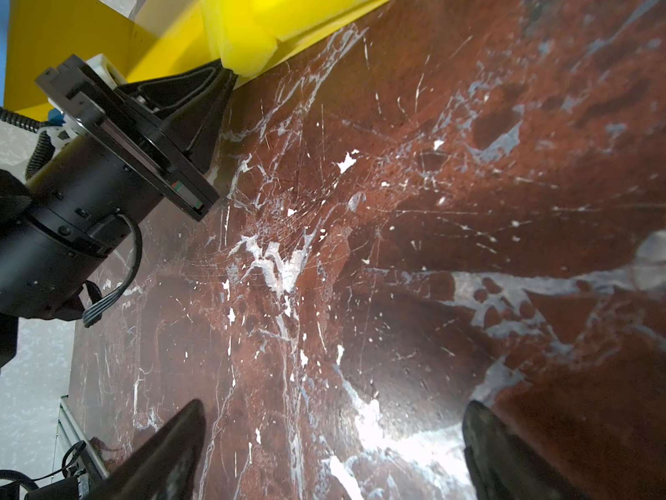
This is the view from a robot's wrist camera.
- Looking at this photo, is the point at (511,72) or the point at (112,446) farther from where the picture was taken? Answer in a sentence.
- Ranking the point at (511,72) and the point at (112,446) by depth, the farther comes out as the point at (112,446).
- Determine whether the point at (623,442) is positioned at a distance of less than 0.035 meters from the camera. Answer yes or no.
- No.
- The point at (519,282) is less than 0.2 meters from camera, true? Answer yes or no.
- Yes.
- Which is the more distant of the point at (6,382) and the point at (217,216)? Answer in a sentence.
- Of the point at (6,382) and the point at (217,216), the more distant from the viewpoint is the point at (6,382).
- What's the range from the camera to the point at (149,309)? [m] Answer in a sentence.
- The camera sees the point at (149,309) at a depth of 0.33 meters.
- How much is the distance from the point at (623,442) to the point at (149,309)? [m] Answer in a sentence.
- Taking depth into account, the point at (623,442) and the point at (149,309) are 0.39 meters apart.
